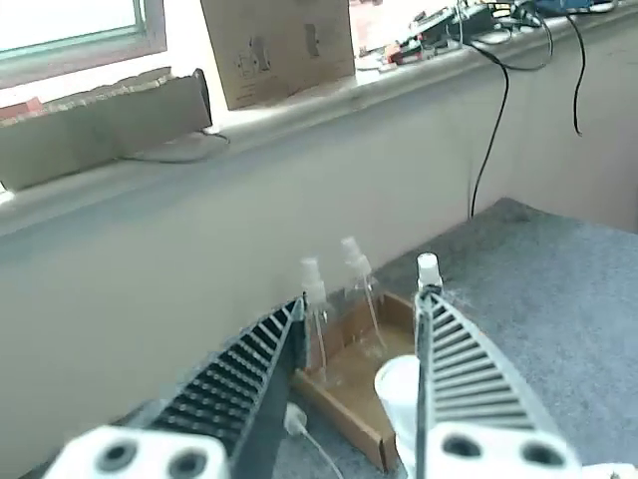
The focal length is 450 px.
> Estimate the distance between the camera and the surface at column 599, row 160. Answer in centimeters. Number only.
92.8
> Tell me if the surface at column 282, row 221 is farther away than the surface at column 341, row 430. Return a boolean.
True
> I need the actual distance from the surface at column 282, row 221 to the surface at column 289, row 27, not the on-screen one. Answer in centimeters. Number only.
22.5
> I want to know how far the surface at column 98, row 305 is from the camera. Answer in centimeters. Number only.
47.2
> Which object has the greater depth, the surface at column 79, row 187 or the surface at column 444, row 53?
surface at column 444, row 53
> I'd like the distance from the camera to the surface at column 289, row 27. Answer in centimeters. Number only.
51.9
